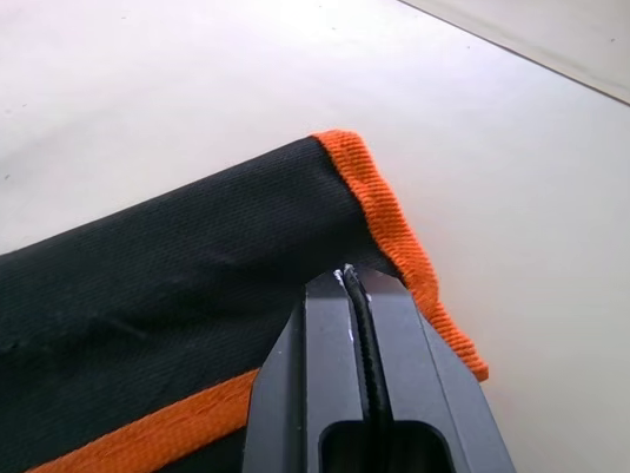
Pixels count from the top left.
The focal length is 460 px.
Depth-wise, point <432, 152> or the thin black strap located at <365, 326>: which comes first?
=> the thin black strap located at <365, 326>
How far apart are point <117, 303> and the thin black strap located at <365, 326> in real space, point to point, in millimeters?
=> 63 millimeters
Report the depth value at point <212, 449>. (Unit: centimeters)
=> 8.7 centimeters
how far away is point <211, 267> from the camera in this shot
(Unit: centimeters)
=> 10.9 centimeters
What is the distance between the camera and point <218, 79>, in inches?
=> 6.2 inches
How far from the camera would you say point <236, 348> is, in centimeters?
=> 9.8 centimeters
